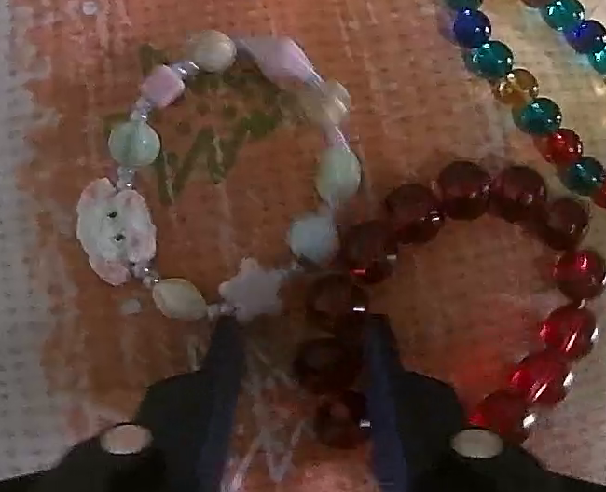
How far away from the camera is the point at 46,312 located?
4.54 inches

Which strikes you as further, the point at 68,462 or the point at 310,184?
the point at 310,184

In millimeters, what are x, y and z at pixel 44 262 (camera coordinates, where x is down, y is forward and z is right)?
(4, 117, -57)

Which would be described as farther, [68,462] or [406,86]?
[406,86]

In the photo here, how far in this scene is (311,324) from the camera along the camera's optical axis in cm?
12.2

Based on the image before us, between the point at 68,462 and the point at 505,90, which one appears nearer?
the point at 68,462

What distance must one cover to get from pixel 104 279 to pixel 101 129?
0.110 feet

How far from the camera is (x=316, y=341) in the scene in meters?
0.120

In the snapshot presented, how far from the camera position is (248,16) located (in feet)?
0.419

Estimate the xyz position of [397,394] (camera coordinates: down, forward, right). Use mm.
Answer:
(25, 91, 15)

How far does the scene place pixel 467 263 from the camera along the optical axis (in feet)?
0.410

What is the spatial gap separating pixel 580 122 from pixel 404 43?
0.162 ft

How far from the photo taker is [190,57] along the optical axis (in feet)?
0.409

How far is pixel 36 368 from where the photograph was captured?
11.3cm

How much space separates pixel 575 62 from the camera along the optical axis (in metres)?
0.132

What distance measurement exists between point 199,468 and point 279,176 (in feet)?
0.220

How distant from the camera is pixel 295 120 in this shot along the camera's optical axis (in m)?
0.126

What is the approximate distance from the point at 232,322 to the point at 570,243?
0.078m

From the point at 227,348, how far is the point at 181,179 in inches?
1.51

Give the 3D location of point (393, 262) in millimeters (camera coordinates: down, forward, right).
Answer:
(4, 123, 20)

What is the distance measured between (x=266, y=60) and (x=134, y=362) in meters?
0.073
